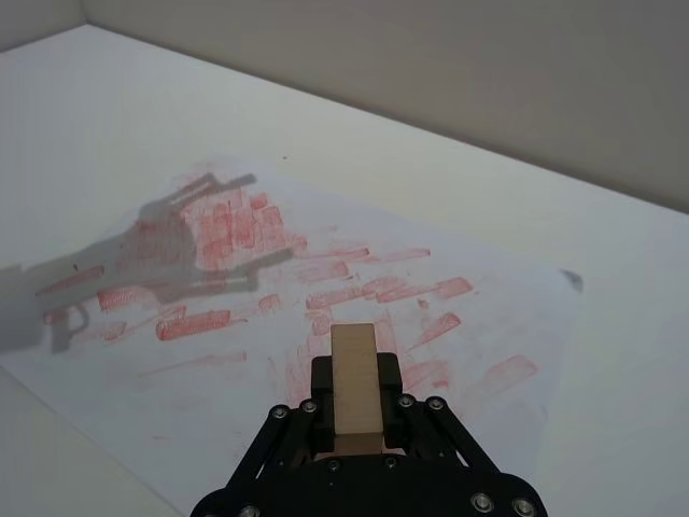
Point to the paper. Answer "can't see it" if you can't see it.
(215, 322)

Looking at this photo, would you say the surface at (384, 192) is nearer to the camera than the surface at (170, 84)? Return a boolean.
True

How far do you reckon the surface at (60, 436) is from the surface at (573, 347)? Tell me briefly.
Roughly 25.1 centimetres in a straight line.

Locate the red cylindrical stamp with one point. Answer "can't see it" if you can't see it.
can't see it

